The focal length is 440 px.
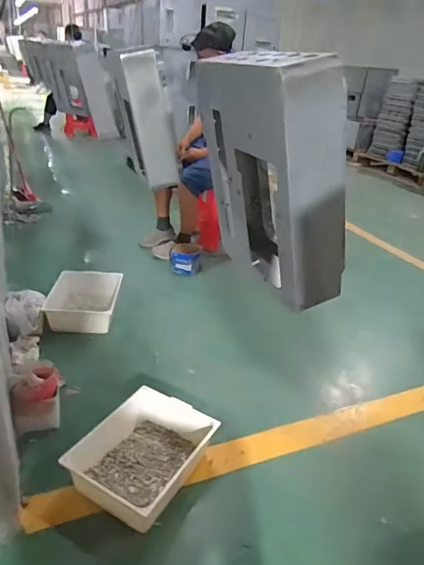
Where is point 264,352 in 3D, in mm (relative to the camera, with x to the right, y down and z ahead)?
(194, 260, 1641)

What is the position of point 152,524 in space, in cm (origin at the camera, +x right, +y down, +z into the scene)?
(-14.7, 59.6, 108.3)

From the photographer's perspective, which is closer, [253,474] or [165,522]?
[165,522]

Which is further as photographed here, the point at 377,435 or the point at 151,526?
the point at 377,435

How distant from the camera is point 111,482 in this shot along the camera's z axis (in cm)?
118.0

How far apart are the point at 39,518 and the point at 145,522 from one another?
267mm

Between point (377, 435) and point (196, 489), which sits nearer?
point (196, 489)

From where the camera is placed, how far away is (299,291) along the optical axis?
83.9cm

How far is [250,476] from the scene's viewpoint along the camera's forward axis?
1.26 m

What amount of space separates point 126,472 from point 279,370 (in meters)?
0.68

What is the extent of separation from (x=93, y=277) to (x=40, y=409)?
0.84 m

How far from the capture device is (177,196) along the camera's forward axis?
2.51m

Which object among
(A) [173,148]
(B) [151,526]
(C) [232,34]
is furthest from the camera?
(C) [232,34]

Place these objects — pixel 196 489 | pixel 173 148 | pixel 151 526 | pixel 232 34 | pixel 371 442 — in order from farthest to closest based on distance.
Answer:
pixel 232 34 > pixel 173 148 > pixel 371 442 > pixel 196 489 > pixel 151 526

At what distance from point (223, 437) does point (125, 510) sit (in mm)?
497

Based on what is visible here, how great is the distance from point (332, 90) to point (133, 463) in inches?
42.03

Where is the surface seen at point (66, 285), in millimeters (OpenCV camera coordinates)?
(-659, 12, 1997)

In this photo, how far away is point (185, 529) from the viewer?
1107 mm

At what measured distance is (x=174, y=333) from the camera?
67.51 inches

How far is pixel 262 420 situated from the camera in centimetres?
156.7

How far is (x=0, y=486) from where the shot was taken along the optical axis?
104.4 cm

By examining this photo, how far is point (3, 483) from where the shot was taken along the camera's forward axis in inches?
40.94

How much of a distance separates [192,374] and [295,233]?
949 mm
